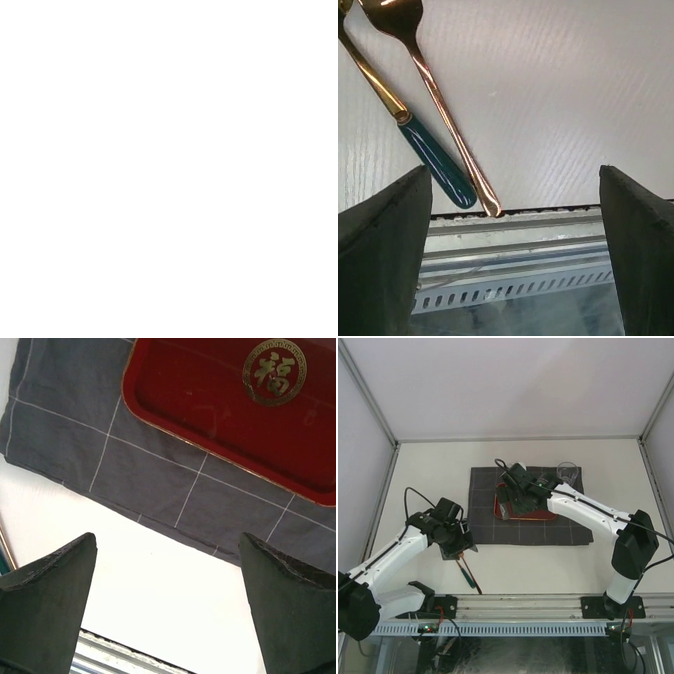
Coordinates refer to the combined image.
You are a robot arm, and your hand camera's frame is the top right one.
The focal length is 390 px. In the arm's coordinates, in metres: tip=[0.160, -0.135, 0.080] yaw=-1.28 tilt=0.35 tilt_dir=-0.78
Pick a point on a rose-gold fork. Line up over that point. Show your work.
Rose-gold fork: at (429, 86)
Where the gripper would land: (473, 77)
Offset right in the image: about -0.023 m
Offset up in the image: about 0.002 m
Image right, in the arm's axes = (cos(yaw), sin(yaw)) = (cos(-1.28), sin(-1.28)) = (0.287, -0.958)
Image up, in the arm's axes = (-sin(yaw), cos(yaw)) = (0.958, 0.287)
Move = offset right * image right + offset up * image up = -0.023 * (0.287, -0.958) + 0.002 * (0.958, 0.287) = (-0.005, 0.023) m
Goal = tip + move = (0.160, -0.135) + (-0.005, 0.023) = (0.155, -0.112) m
Distance to move = sqrt((-0.005)^2 + 0.023^2) = 0.024 m
Lined up before the move (within 0.02 m)? 0.024 >= 0.02, so no
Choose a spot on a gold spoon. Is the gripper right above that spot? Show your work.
Gold spoon: at (369, 79)
Where the gripper would land: (473, 77)
Offset right in the image: about -0.048 m
Offset up in the image: about 0.012 m
Image right, in the arm's axes = (cos(yaw), sin(yaw)) = (cos(-1.28), sin(-1.28)) = (0.287, -0.958)
Image up, in the arm's axes = (-sin(yaw), cos(yaw)) = (0.958, 0.287)
Move = offset right * image right + offset up * image up = -0.048 * (0.287, -0.958) + 0.012 * (0.958, 0.287) = (-0.002, 0.049) m
Goal = tip + move = (0.160, -0.135) + (-0.002, 0.049) = (0.158, -0.086) m
Distance to move = sqrt((-0.002)^2 + 0.049^2) = 0.049 m
Lined up (within 0.02 m)? 0.049 >= 0.02, so no
